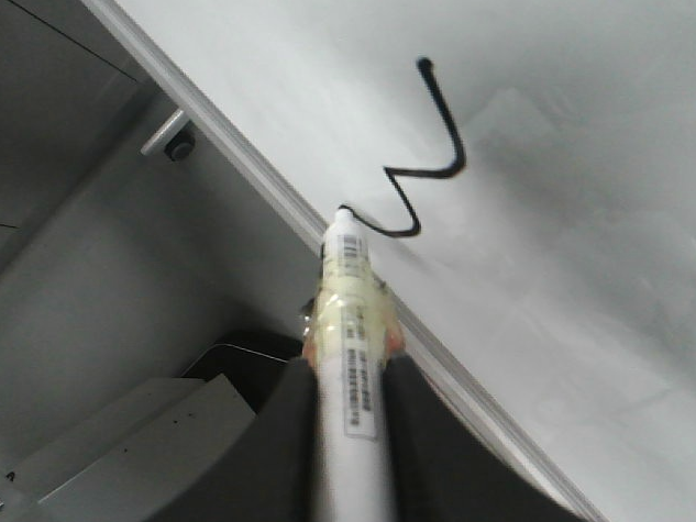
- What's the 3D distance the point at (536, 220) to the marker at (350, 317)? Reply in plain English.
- 47 millimetres
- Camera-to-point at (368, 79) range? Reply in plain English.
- Close to 136 millimetres.
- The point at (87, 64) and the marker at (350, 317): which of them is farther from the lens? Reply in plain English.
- The point at (87, 64) is the more distant one.
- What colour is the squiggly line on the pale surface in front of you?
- The squiggly line is black.
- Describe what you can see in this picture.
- A pale marker-like object with dark printing points at the end of a black zigzag line on a whitish, smudged surface, with a grey area beyond the surface's edge on the left.
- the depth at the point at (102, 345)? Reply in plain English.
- Looks like 1201 millimetres.
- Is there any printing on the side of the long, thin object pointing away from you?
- Yes, there is dark printing along its side.
